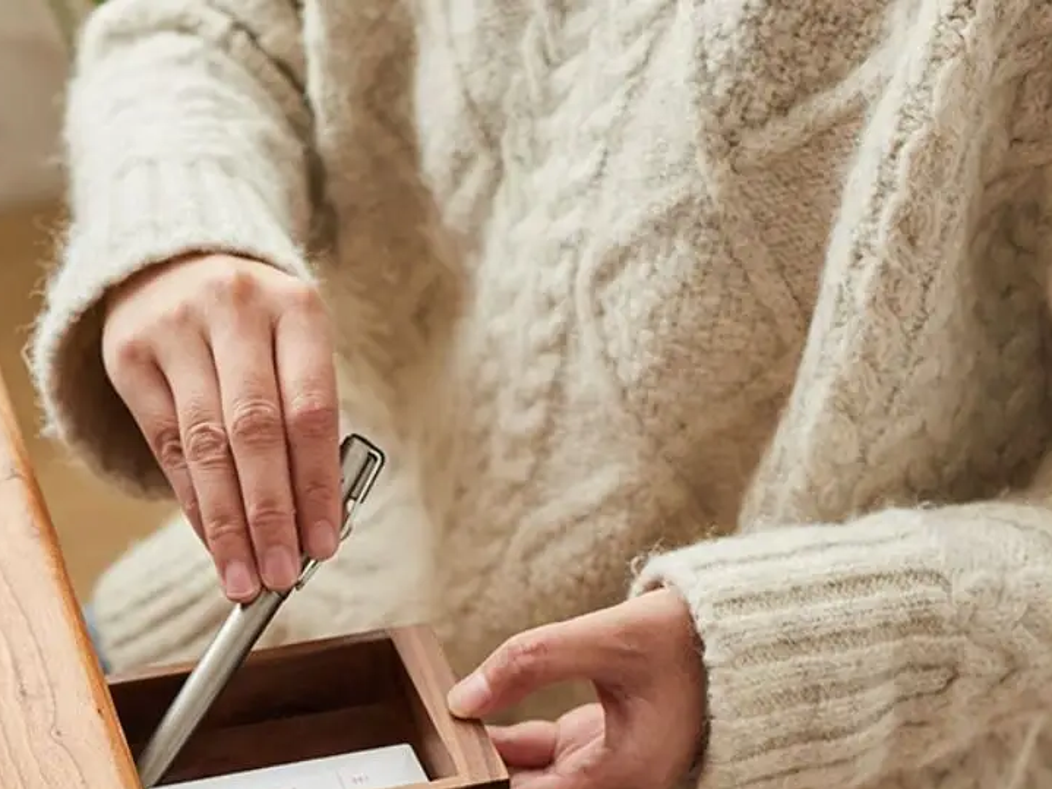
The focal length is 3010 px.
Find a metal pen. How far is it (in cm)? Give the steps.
Location: (249, 627)
Edge pixels: (141, 779), (378, 448)
Apparent size = √((378 - 141)² + (779 - 448)²) = 407 px
True size ≈ 14.3 cm
Distance from the camera = focal length · true size / apparent size = 3010 · 14.3 / 407 = 105.8 cm
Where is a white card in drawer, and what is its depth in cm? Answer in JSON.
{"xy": [286, 785], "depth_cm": 105.3}
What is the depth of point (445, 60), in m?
1.195
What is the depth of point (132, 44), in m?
1.303
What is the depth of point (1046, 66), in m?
1.042
